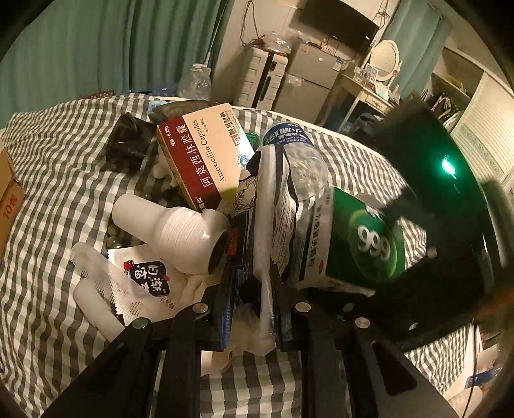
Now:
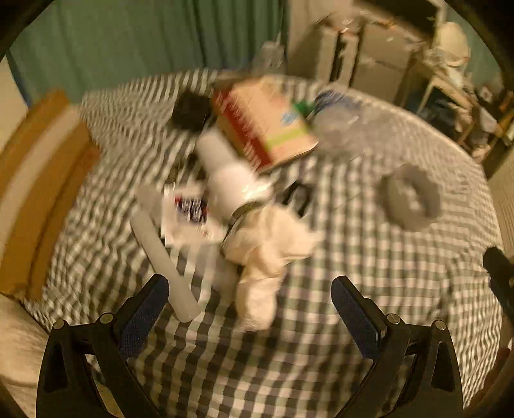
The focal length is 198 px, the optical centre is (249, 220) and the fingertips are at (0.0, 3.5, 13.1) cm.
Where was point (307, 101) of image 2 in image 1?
[255, 131]
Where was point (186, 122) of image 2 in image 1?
[120, 158]
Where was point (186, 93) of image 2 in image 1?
[121, 122]
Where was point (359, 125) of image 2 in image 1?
[315, 158]
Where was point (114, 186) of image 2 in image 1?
[43, 243]
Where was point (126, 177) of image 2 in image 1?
[56, 231]
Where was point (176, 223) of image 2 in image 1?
[133, 295]
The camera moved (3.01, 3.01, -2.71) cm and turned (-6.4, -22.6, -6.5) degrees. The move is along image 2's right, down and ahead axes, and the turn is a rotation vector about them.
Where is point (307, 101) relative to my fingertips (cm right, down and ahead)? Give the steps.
Same point in image 1: (255, 131)
Lens distortion: too large to triangulate
Depth ≈ 24.4 cm
Right of the camera ≈ 8.5 cm
Down from the camera ≈ -17.4 cm
Offset = (right, down, depth) - fingertips = (8.5, -17.4, 24.4) - (0.0, 3.5, 13.1) = (8.5, -20.9, 11.3) cm
Is that point where the fingertips would close? no
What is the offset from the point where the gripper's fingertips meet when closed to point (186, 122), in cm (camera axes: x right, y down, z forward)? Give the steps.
Same point in image 1: (120, 158)
Lens distortion: too large to triangulate
Depth ≈ 23.0 cm
Right of the camera ≈ -8.4 cm
Down from the camera ≈ -12.9 cm
Offset = (right, down, depth) - fingertips = (-8.4, -12.9, 23.0) - (0.0, 3.5, 13.1) = (-8.4, -16.4, 9.9) cm
Is that point where the fingertips would close? no
